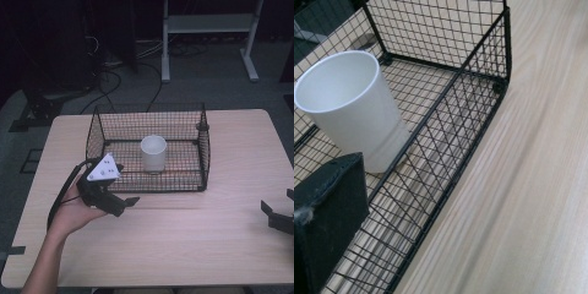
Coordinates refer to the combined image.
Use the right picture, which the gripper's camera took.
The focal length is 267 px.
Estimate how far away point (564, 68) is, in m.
0.339
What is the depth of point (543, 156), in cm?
27.0
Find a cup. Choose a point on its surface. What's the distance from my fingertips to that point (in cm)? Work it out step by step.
Where the fingertips would meet: at (480, 164), depth: about 11.4 cm
Cup: at (350, 103), depth: about 19.3 cm
Forward = object depth - fingertip depth = 19.3 - 11.4 = 7.9 cm
Right of the fingertips: about -8.8 cm
Down from the fingertips: about -3.9 cm
Total distance = sqrt(forward^2 + right^2 + down^2) = sqrt(7.9^2 + (-8.8)^2 + (-3.9)^2) = 12.5 cm
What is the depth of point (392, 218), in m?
0.254
